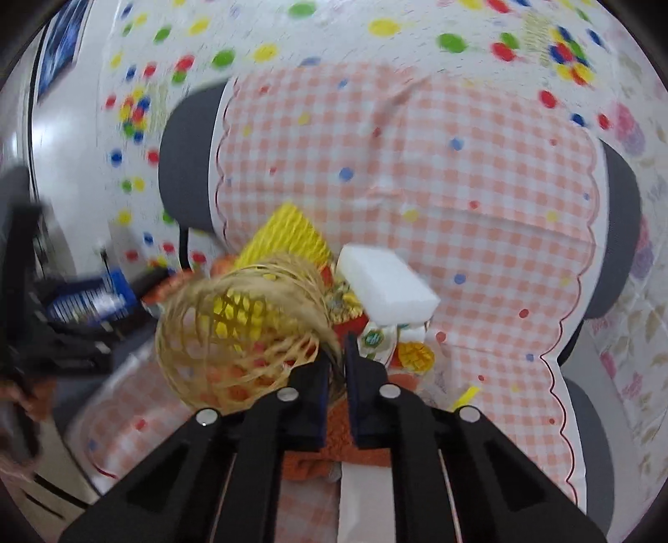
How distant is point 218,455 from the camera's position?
57 mm

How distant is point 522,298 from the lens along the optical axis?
0.899ft

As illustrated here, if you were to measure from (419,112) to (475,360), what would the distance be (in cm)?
32.3

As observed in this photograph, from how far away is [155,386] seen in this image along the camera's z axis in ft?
0.748

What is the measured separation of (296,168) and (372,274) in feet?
0.524

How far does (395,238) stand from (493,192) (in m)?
0.133

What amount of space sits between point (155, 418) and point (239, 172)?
326 millimetres

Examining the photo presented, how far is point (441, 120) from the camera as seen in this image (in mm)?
231

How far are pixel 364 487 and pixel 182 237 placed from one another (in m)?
0.483

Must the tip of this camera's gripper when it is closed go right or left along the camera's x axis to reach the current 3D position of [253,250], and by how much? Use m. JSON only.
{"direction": "left", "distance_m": 0.083}

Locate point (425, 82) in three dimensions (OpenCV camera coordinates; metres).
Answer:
(0.110, -0.239, 0.226)

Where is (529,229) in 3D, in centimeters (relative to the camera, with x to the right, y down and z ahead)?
(23.3, -6.1, 23.6)

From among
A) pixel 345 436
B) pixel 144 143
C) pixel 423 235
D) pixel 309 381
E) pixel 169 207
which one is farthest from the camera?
pixel 144 143

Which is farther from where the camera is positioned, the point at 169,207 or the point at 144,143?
the point at 144,143

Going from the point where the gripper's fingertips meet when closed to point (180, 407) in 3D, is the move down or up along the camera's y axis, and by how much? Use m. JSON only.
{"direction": "down", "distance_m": 0.095}

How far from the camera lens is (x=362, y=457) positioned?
0.561 ft

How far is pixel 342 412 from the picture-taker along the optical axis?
0.609 ft

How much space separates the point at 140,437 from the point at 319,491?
18.5 centimetres

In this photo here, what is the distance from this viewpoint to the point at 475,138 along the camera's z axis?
22.6cm

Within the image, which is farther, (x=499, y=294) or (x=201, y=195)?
(x=201, y=195)

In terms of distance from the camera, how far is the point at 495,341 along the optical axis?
12.41 inches

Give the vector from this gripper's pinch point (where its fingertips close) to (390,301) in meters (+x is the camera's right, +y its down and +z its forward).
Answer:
(0.047, -0.020, 0.084)

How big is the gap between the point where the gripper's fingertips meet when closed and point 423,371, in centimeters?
15.0

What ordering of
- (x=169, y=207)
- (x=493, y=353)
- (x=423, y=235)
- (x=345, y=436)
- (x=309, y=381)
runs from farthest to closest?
(x=169, y=207)
(x=493, y=353)
(x=423, y=235)
(x=345, y=436)
(x=309, y=381)

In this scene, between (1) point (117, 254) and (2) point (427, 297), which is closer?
(2) point (427, 297)

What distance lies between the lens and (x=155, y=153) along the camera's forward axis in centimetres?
45.5

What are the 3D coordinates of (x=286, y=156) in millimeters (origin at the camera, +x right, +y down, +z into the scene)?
(-58, -155, 288)
